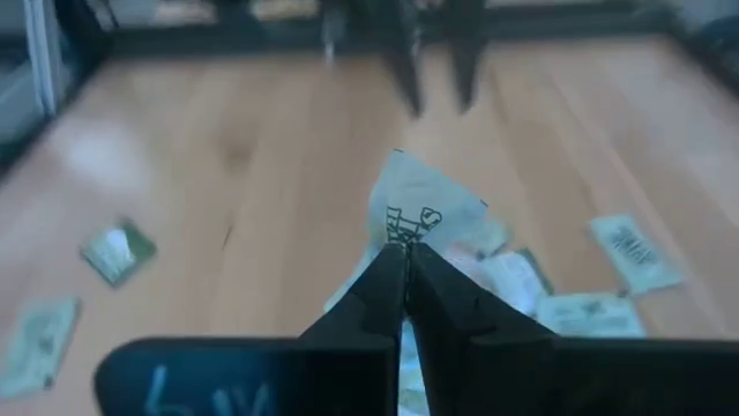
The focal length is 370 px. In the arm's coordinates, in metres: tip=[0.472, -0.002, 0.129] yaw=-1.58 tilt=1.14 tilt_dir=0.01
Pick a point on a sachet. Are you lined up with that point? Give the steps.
Sachet: at (418, 207)
Going straight down, the gripper lands at: (401, 390)
Gap right in the picture: about 0.005 m
Gap up in the picture: about 0.013 m
Picture right, in the arm's axes = (cos(yaw), sin(yaw)) = (cos(-1.58), sin(-1.58)) = (-0.009, -1.000)
Picture up, in the arm's axes = (-sin(yaw), cos(yaw)) = (1.000, -0.009)
Move = gap right * picture right + gap up * picture up = 0.005 * (-0.009, -1.000) + 0.013 * (1.000, -0.009) = (0.013, -0.005) m
New position = tip + move = (0.472, -0.002) + (0.013, -0.005) = (0.485, -0.007) m
Length of the move = sqrt(0.013^2 + (-0.005)^2) = 0.014 m
Lined up (within 0.02 m)? 0.014 < 0.02, so yes
